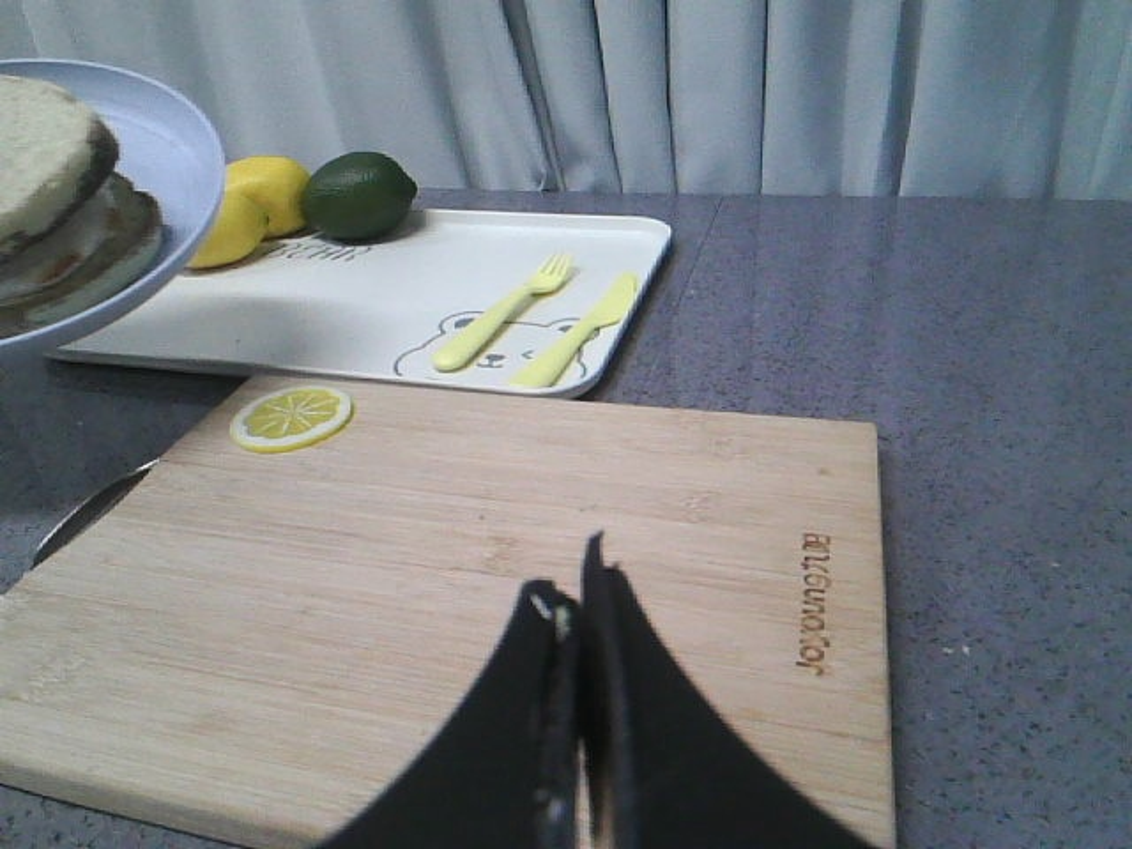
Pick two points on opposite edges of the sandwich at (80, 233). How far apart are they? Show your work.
Actual span ≈ 9.8 cm
Edge pixels: (80, 101), (80, 310)
Span in pixels = 310 - 101 = 209 px
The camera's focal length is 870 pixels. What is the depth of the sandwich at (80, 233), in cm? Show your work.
Distance = focal length · actual span / span in pixels = 870 · 9.8 / 209 = 40.8 cm
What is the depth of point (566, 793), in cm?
7.1
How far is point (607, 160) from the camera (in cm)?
76.0
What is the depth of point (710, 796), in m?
0.07
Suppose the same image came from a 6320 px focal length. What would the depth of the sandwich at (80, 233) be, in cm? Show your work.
Distance = focal length · actual span / span in pixels = 6320 · 9.8 / 209 = 296.3 cm
